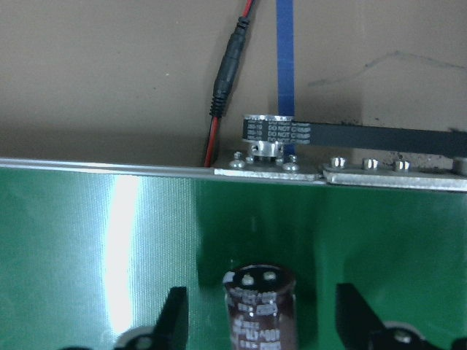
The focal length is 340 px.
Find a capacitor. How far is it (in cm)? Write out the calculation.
Pixel: (260, 297)
Opposite edges: (227, 308), (294, 306)
Apparent size = sqrt((294 - 227)^2 + (308 - 306)^2) = 67 px
Physical size: about 2.9 cm
Depth = focal length * physical size / apparent size = 340 * 2.9 / 67 = 14.7 cm
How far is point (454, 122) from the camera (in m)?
0.204
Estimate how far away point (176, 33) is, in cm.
20.5
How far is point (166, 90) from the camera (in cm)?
21.2
